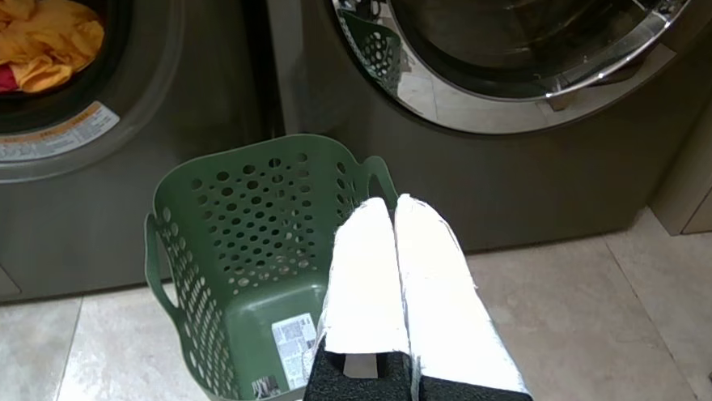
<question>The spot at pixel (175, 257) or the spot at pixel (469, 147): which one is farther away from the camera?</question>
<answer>Of the spot at pixel (175, 257) and the spot at pixel (469, 147), the more remote from the camera is the spot at pixel (469, 147).</answer>
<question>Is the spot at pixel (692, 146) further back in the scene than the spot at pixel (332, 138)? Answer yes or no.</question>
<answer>yes</answer>
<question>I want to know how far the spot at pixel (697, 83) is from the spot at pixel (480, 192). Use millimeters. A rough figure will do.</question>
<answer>Between the spot at pixel (697, 83) and the spot at pixel (480, 192), the distance is 350 mm.</answer>
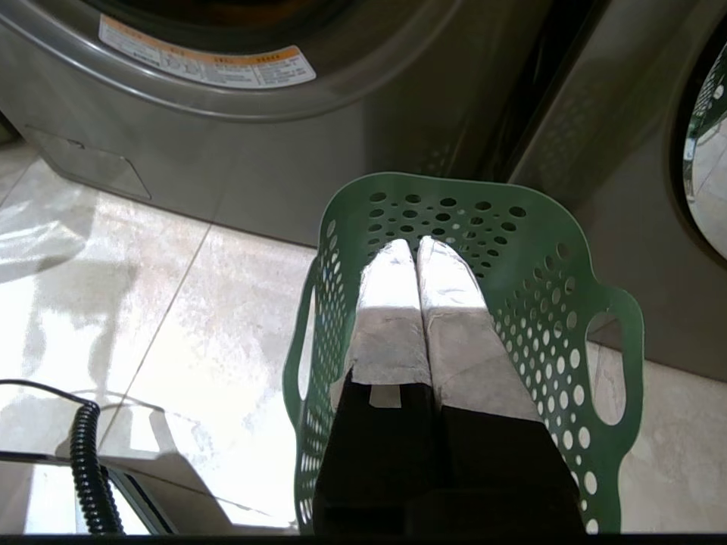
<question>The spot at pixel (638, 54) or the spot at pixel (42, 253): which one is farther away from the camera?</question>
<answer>Of the spot at pixel (638, 54) and the spot at pixel (42, 253), the more remote from the camera is the spot at pixel (42, 253).</answer>
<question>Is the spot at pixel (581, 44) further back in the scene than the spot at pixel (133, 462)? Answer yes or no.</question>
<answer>no</answer>
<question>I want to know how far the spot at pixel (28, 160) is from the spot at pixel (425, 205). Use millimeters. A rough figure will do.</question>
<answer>Between the spot at pixel (28, 160) and the spot at pixel (425, 205), the distance is 724 mm.</answer>
